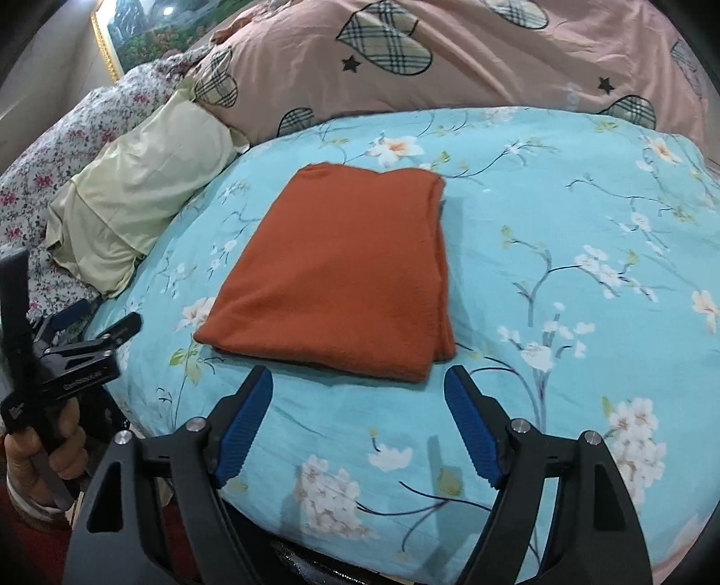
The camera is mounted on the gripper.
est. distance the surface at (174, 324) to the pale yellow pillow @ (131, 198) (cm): 38.3
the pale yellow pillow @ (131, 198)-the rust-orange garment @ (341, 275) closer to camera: rust-orange garment
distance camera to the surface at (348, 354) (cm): 18.9
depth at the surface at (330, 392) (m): 0.199
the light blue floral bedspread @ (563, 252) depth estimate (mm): 202
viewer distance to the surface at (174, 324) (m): 0.312
